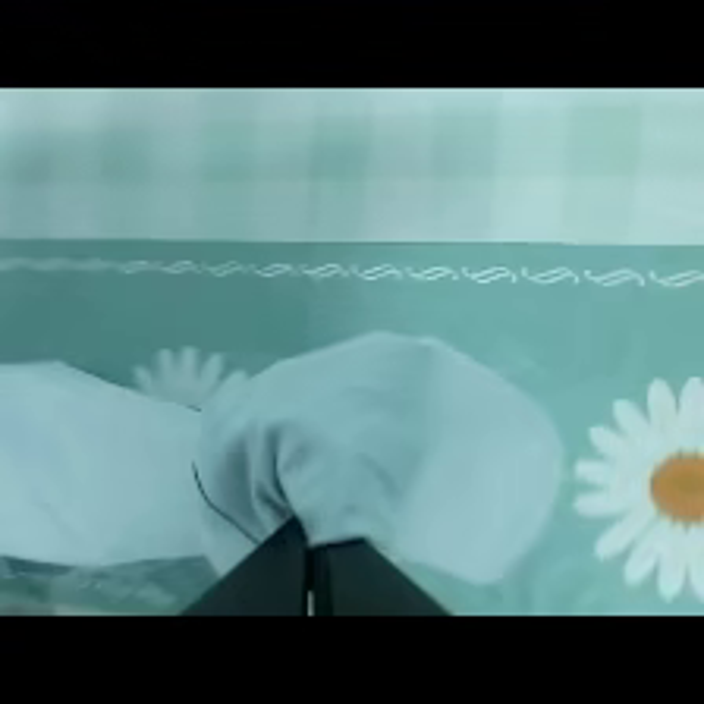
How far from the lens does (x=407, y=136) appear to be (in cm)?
45.8

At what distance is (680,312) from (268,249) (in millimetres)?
255

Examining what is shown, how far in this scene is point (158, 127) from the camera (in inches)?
20.02

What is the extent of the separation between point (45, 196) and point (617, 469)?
437 millimetres

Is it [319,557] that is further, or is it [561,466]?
[561,466]

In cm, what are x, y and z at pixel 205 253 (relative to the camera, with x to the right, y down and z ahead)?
(-6.9, -9.7, 50.0)

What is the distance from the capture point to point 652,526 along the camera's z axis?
41.9cm

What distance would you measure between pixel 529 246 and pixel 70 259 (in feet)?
1.063

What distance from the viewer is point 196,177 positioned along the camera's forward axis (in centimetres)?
50.2

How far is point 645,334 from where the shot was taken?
41.8cm

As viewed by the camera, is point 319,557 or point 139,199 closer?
point 319,557

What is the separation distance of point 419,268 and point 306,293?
76 mm

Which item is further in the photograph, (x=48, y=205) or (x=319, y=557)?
(x=48, y=205)

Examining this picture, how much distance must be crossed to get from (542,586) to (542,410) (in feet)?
0.350

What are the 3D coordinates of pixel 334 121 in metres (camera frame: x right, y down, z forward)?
(0.019, -0.177, 0.472)

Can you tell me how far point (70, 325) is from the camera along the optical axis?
1.754 feet

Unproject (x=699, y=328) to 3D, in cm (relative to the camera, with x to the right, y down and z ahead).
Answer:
(22.3, -3.6, 41.0)

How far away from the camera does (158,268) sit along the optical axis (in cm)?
51.2

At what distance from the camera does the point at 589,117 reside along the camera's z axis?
42.6 cm

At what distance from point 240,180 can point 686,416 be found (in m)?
0.316

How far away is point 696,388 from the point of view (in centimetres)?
41.1
